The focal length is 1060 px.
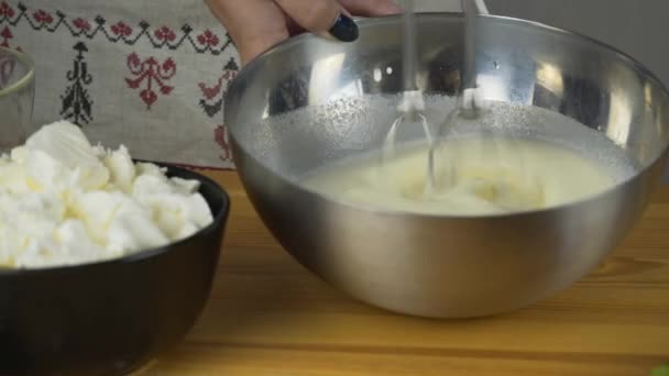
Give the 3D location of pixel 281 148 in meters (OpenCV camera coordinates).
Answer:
(-0.04, -0.03, 0.90)

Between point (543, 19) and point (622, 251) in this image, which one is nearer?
point (622, 251)

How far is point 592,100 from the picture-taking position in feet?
2.95

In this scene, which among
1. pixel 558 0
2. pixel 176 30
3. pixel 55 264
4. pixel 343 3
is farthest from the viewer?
pixel 558 0

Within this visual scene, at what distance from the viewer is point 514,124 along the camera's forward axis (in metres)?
0.92

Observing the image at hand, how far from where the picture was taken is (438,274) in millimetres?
677

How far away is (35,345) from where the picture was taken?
2.11 feet

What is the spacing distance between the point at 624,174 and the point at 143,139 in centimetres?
77

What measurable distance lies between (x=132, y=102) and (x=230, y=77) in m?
0.14

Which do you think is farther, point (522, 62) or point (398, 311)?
point (522, 62)

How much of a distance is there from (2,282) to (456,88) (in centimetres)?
48

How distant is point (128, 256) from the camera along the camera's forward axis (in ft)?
2.07

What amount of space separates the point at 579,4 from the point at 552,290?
121 cm

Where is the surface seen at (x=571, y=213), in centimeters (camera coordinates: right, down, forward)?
(15, 2, 66)

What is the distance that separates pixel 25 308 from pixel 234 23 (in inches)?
18.1

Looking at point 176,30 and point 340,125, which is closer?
point 340,125

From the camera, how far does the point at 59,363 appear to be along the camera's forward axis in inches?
25.7

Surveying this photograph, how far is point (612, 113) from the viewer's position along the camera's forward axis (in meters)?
0.88

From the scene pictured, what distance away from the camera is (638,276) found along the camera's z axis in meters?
0.83

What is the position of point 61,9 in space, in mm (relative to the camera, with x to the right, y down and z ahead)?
(-349, -228, 1360)

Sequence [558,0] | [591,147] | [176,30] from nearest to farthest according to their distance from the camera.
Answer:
[591,147], [176,30], [558,0]

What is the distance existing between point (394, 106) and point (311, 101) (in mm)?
75

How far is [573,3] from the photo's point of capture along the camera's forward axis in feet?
6.01
